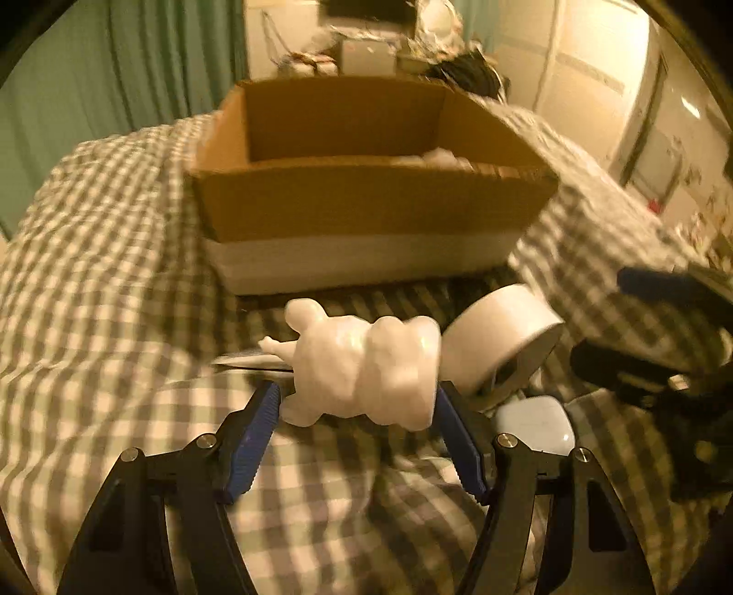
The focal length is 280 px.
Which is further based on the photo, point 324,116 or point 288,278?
point 324,116

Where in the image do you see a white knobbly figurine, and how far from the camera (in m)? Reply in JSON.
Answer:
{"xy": [366, 366], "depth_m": 0.104}

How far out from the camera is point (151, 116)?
1214 mm

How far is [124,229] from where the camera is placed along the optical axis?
0.577 ft

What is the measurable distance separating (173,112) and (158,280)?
2.189m

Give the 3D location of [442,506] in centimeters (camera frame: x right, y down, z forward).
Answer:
(4.1, 9.2, 10.6)

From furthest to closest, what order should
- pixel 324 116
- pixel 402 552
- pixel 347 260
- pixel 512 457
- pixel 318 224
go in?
pixel 324 116 > pixel 347 260 > pixel 318 224 > pixel 402 552 > pixel 512 457

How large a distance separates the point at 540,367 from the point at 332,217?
16.4 cm

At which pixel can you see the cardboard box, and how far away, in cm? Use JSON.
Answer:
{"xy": [366, 202], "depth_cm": 12.6}

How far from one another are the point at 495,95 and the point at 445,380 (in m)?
1.556

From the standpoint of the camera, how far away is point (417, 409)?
0.331ft

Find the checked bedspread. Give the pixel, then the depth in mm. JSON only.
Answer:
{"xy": [114, 275], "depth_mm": 147}

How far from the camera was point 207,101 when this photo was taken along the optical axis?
4.766ft

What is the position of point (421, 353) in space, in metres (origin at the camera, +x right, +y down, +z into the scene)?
(0.025, 0.015, 0.105)

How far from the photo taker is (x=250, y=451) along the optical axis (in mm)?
77

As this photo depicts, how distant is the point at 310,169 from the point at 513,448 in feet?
0.415

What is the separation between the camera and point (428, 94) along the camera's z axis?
226 millimetres

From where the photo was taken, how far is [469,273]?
0.205m

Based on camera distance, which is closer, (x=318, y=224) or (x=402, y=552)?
(x=402, y=552)

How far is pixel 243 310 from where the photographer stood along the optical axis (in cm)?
18.7
